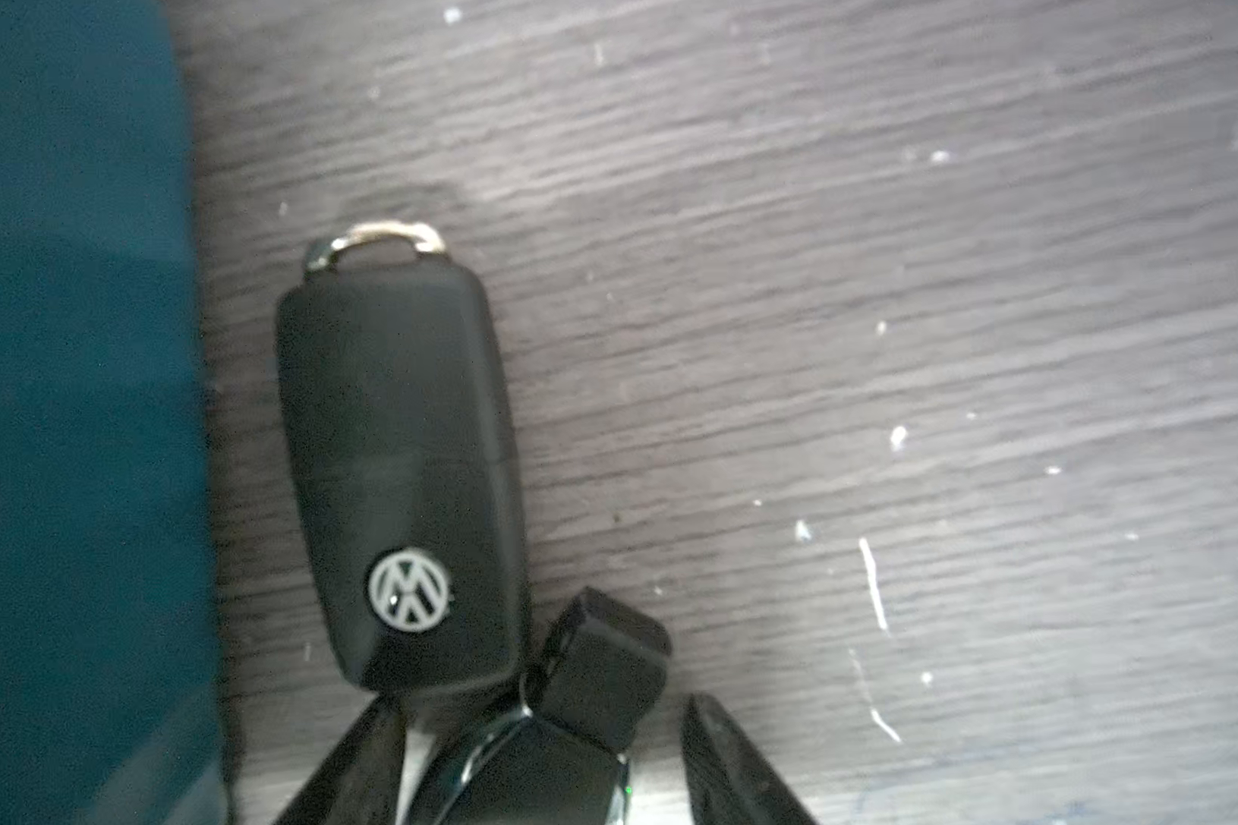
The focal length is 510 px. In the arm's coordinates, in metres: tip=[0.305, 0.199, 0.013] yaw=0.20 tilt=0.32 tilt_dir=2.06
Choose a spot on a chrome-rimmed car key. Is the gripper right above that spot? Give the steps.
Chrome-rimmed car key: at (522, 805)
Spot straight below the gripper: (564, 717)
Error right in the image ≈ -0.006 m
Error up in the image ≈ -0.003 m
Image right, in the arm's axes = (cos(yaw), sin(yaw)) = (cos(0.20), sin(0.20)) = (0.980, 0.199)
Image up, in the arm's axes = (-sin(yaw), cos(yaw)) = (-0.199, 0.980)
Move = error right * image right + error up * image up = -0.006 * (0.980, 0.199) + (-0.003) * (-0.199, 0.980) = (-0.005, -0.004) m
Goal = tip + move = (0.305, 0.199) + (-0.005, -0.004) = (0.300, 0.195) m
Distance to move = sqrt((-0.005)^2 + (-0.004)^2) = 0.006 m
Lined up (within 0.02 m)? 0.006 < 0.02, so yes
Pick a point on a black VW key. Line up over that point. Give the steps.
Black VW key: at (404, 483)
Spot straight below the gripper: (564, 717)
Error right in the image ≈ -0.023 m
Error up in the image ≈ 0.046 m
Image right, in the arm's axes = (cos(yaw), sin(yaw)) = (cos(0.20), sin(0.20)) = (0.980, 0.199)
Image up, in the arm's axes = (-sin(yaw), cos(yaw)) = (-0.199, 0.980)
Move = error right * image right + error up * image up = -0.023 * (0.980, 0.199) + 0.046 * (-0.199, 0.980) = (-0.032, 0.041) m
Goal = tip + move = (0.305, 0.199) + (-0.032, 0.041) = (0.273, 0.240) m
Distance to move = sqrt((-0.032)^2 + 0.041^2) = 0.052 m
Already lined up (within 0.02 m)? 0.052 >= 0.02, so no
